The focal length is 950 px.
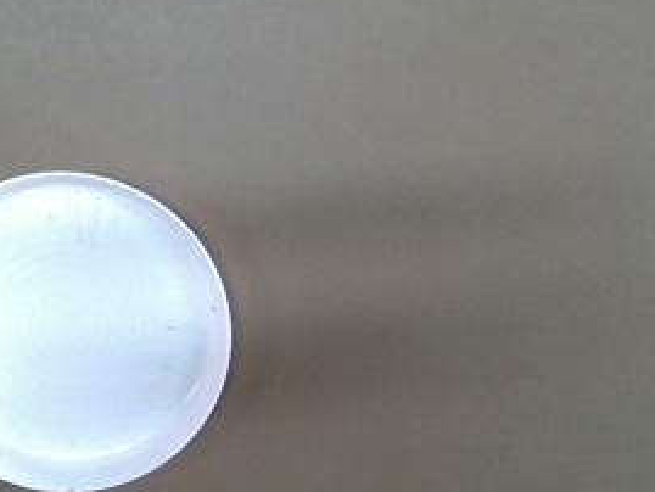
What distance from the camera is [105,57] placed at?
0.502 meters

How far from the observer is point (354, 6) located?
1.686 feet

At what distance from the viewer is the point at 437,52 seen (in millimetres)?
524

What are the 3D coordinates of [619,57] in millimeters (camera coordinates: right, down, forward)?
(160, -105, 538)

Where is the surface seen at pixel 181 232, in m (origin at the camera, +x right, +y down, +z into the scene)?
(-0.081, -0.007, 0.512)

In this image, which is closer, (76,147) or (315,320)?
(76,147)

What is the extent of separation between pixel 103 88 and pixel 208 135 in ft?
0.205

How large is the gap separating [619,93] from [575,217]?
0.073 meters

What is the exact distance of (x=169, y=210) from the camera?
50.2 centimetres

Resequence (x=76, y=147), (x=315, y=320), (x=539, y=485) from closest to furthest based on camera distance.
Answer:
(x=76, y=147) < (x=315, y=320) < (x=539, y=485)

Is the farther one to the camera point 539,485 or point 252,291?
point 539,485

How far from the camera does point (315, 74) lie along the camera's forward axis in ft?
1.700

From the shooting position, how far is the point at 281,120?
52.0 cm

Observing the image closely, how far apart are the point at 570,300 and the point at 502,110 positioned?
0.118 metres

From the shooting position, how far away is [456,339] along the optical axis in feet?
1.832

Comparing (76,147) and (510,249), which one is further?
(510,249)

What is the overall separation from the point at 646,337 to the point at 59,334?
0.342 metres

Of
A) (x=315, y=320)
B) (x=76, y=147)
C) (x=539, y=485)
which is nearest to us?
(x=76, y=147)

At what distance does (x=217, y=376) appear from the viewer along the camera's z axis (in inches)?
20.71

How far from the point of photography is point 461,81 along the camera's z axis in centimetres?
52.9

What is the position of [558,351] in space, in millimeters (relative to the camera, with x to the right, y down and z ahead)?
(134, 62, 568)

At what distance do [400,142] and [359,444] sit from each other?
179 millimetres

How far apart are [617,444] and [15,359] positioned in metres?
0.360
